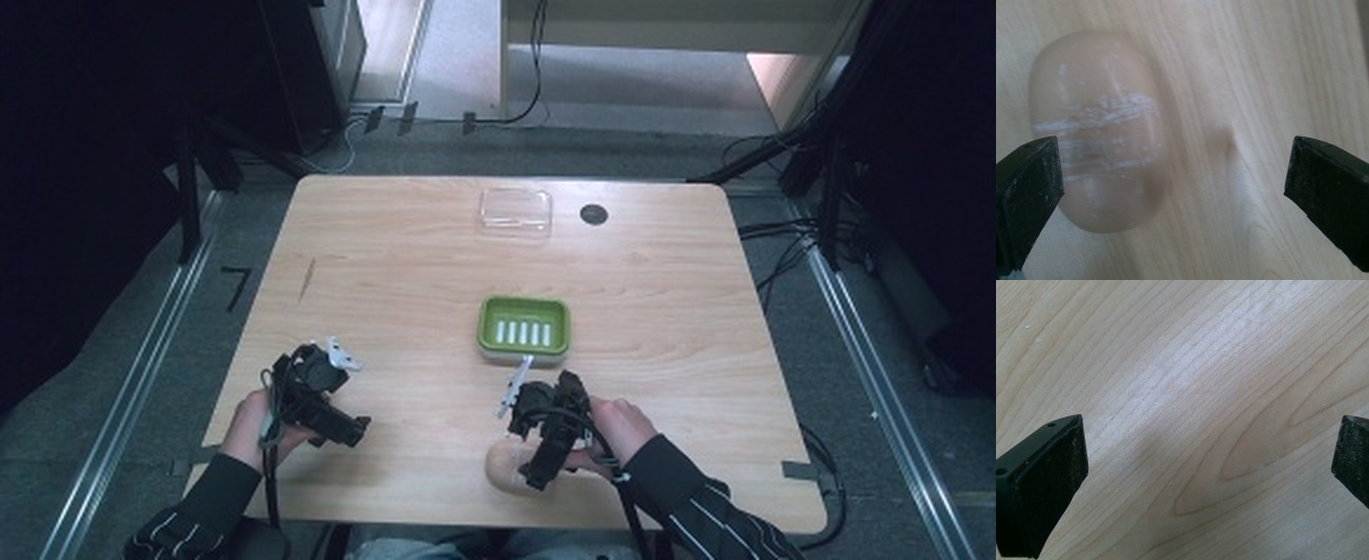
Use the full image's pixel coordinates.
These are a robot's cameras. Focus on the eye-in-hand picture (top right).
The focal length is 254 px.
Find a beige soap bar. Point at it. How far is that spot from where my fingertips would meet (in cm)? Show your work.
Where the fingertips would meet: at (1180, 154), depth ≈ 11.2 cm
Beige soap bar: at (1096, 132), depth ≈ 11.4 cm
Ahead = object depth - fingertip depth = 11.4 - 11.2 = 0.2 cm
Right of the fingertips ≈ -3.7 cm
Down from the fingertips ≈ -1.0 cm
Straight-line distance = √(ahead² + right² + down²) = √(0.2² + (-3.7)² + (-1.0)²) = 3.8 cm
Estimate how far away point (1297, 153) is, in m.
0.086
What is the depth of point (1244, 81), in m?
0.130
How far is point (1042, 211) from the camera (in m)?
0.079
